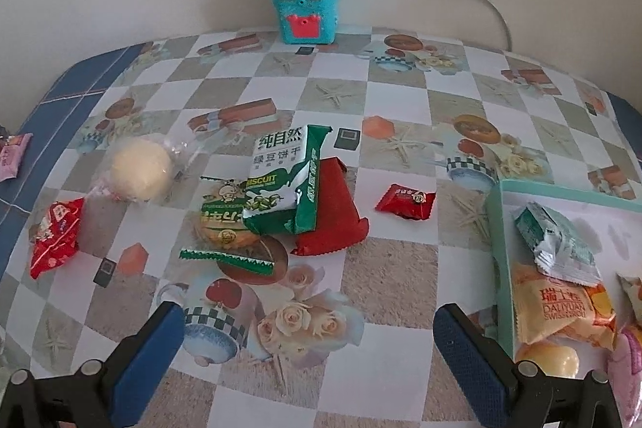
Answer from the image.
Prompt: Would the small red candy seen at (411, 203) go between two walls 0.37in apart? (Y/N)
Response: N

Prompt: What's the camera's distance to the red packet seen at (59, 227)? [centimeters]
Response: Roughly 20cm.

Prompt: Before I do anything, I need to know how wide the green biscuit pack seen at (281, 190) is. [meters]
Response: roughly 0.05m

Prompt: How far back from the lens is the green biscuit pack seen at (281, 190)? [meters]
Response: Roughly 0.18m.

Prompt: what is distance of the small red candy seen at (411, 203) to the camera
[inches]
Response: That's 8in.

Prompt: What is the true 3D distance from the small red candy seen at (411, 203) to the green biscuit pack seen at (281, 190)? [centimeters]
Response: I'd say 10cm.

